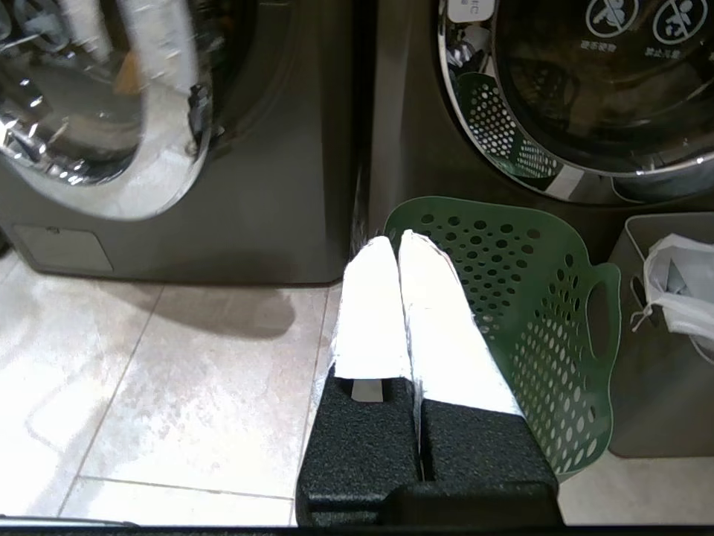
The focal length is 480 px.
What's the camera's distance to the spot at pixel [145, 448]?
It's roughly 76.3 cm from the lens.
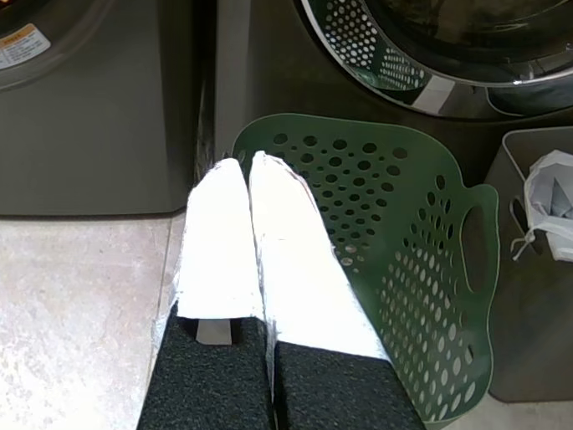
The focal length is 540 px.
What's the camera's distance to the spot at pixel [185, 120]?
It's roughly 82.2 cm from the lens.
